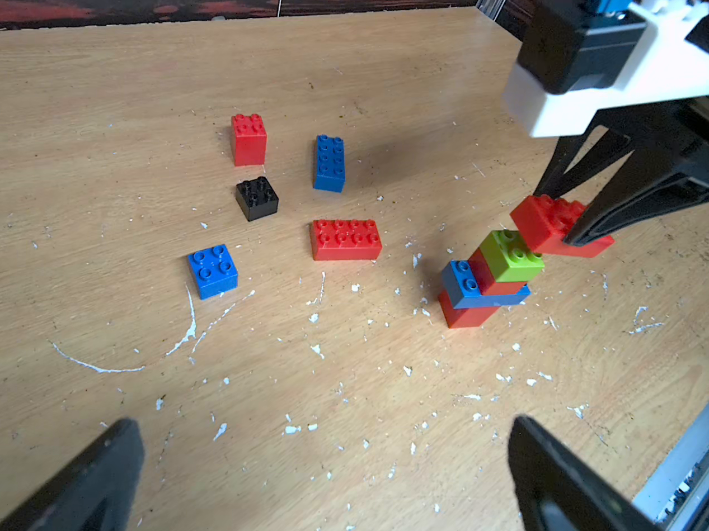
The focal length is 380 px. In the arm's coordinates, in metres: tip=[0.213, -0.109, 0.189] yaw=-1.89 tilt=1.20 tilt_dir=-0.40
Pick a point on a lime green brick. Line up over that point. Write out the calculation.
Lime green brick: at (511, 255)
Spot straight below the gripper: (255, 515)
Gap right in the picture ≈ 0.163 m
Gap up in the picture ≈ 0.136 m
Picture right, in the arm's axes = (cos(yaw), sin(yaw)) = (cos(-1.89), sin(-1.89)) = (-0.314, -0.949)
Picture up, in the arm's axes = (-sin(yaw), cos(yaw)) = (0.949, -0.314)
Move = gap right × picture right + gap up × picture up = 0.163 × (-0.314, -0.949) + 0.136 × (0.949, -0.314) = (0.078, -0.197) m
Goal = tip + move = (0.213, -0.109) + (0.078, -0.197) = (0.291, -0.306) m
Length of the move = √(0.078² + (-0.197)²) = 0.212 m
Lined up before moving (within 0.02 m)? 0.212 ≥ 0.02, so no
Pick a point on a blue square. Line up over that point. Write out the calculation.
Blue square: at (212, 269)
Spot straight below the gripper: (255, 515)
Gap right in the picture ≈ -0.051 m
Gap up in the picture ≈ 0.147 m
Picture right, in the arm's axes = (cos(yaw), sin(yaw)) = (cos(-1.89), sin(-1.89)) = (-0.314, -0.949)
Picture up, in the arm's axes = (-sin(yaw), cos(yaw)) = (0.949, -0.314)
Move = gap right × picture right + gap up × picture up = -0.051 × (-0.314, -0.949) + 0.147 × (0.949, -0.314) = (0.156, 0.002) m
Goal = tip + move = (0.213, -0.109) + (0.156, 0.002) = (0.369, -0.107) m
Length of the move = √(0.156² + 0.002²) = 0.156 m
Lined up before moving (within 0.02 m)? 0.156 ≥ 0.02, so no
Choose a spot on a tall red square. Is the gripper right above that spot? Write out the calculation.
Tall red square: at (248, 138)
Spot straight below the gripper: (255, 515)
Gap right in the picture ≈ -0.038 m
Gap up in the picture ≈ 0.286 m
Picture right, in the arm's axes = (cos(yaw), sin(yaw)) = (cos(-1.89), sin(-1.89)) = (-0.314, -0.949)
Picture up, in the arm's axes = (-sin(yaw), cos(yaw)) = (0.949, -0.314)
Move = gap right × picture right + gap up × picture up = -0.038 × (-0.314, -0.949) + 0.286 × (0.949, -0.314) = (0.283, -0.054) m
Goal = tip + move = (0.213, -0.109) + (0.283, -0.054) = (0.496, -0.163) m
Length of the move = √(0.283² + (-0.054)²) = 0.288 m
Lined up (within 0.02 m)? 0.288 ≥ 0.02, so no
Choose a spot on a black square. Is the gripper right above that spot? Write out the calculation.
Black square: at (257, 197)
Spot straight below the gripper: (255, 515)
Gap right in the picture ≈ -0.022 m
Gap up in the picture ≈ 0.226 m
Picture right, in the arm's axes = (cos(yaw), sin(yaw)) = (cos(-1.89), sin(-1.89)) = (-0.314, -0.949)
Picture up, in the arm's axes = (-sin(yaw), cos(yaw)) = (0.949, -0.314)
Move = gap right × picture right + gap up × picture up = -0.022 × (-0.314, -0.949) + 0.226 × (0.949, -0.314) = (0.221, -0.050) m
Goal = tip + move = (0.213, -0.109) + (0.221, -0.050) = (0.434, -0.159) m
Length of the move = √(0.221² + (-0.050)²) = 0.227 m
Lined up (within 0.02 m)? 0.227 ≥ 0.02, so no
